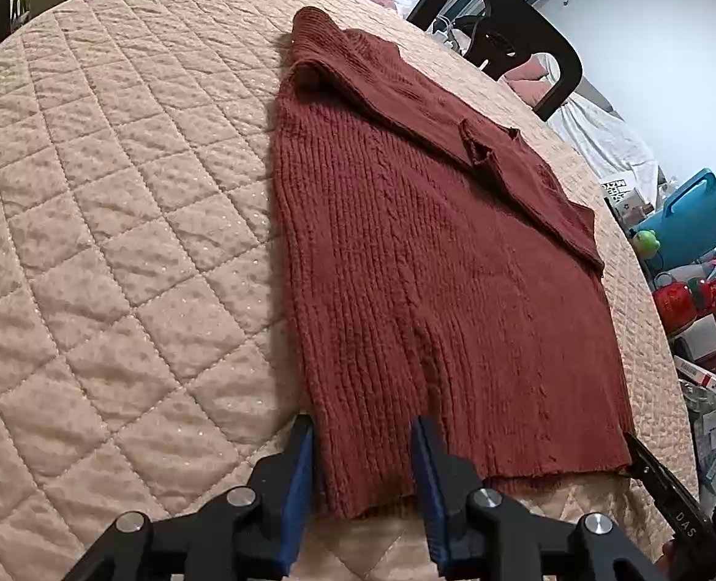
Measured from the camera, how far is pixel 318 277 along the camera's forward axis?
0.473 feet

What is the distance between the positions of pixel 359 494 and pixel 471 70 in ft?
2.094

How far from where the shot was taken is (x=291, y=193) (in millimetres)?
159

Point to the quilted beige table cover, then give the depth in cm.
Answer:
(94,273), 10.6 cm

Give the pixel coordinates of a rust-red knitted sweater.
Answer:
(430, 273)

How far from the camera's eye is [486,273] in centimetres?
21.1

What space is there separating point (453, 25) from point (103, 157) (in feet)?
12.173

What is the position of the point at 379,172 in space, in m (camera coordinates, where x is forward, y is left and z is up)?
(0.202, -0.012, 0.066)

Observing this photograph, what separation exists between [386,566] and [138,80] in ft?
0.831

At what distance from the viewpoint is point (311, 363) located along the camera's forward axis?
12.4 centimetres

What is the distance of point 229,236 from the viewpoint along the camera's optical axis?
0.467ft

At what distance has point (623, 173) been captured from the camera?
169.2 cm

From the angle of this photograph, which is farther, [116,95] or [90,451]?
[116,95]

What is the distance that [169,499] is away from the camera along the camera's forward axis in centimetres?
8.8

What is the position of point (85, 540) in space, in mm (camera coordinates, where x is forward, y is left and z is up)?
(67, 78, -67)

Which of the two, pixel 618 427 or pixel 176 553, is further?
pixel 618 427

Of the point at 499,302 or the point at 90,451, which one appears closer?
the point at 90,451

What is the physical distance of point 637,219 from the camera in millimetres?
653

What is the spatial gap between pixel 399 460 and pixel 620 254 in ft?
1.854
